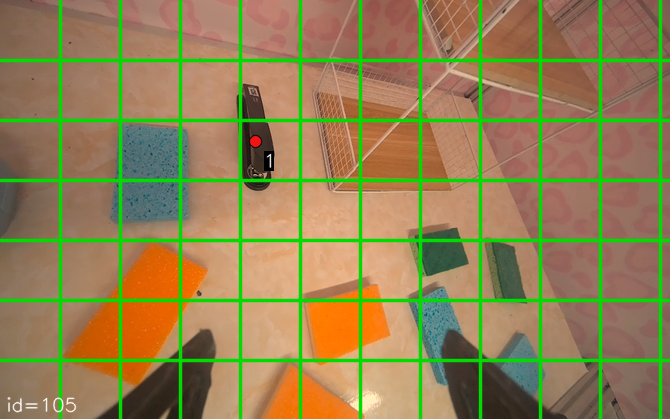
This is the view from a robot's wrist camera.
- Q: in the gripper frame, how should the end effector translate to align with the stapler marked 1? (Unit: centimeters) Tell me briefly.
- Jog 8.8 centimeters to the left and 2.3 centimeters up.
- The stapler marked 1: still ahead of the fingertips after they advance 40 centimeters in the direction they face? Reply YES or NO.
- NO
